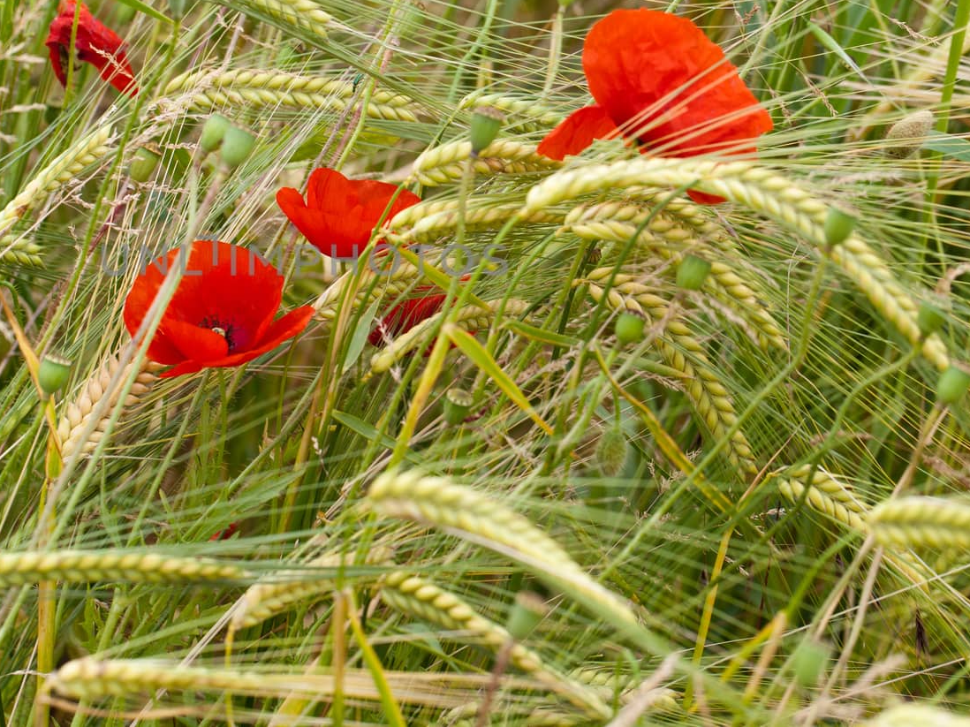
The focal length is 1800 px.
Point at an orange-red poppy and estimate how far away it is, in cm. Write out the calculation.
Position in the image: (659, 94)
Opposite edges: (586, 77), (769, 117)
Span in the image = √((769 − 586)² + (117 − 77)²) = 187 px
True span ≈ 5.5 cm
Depth = focal length × true span / span in the image = 1800 × 5.5 / 187 = 52.9 cm
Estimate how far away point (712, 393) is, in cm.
53.5
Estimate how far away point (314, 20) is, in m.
0.556
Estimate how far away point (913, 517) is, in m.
0.439
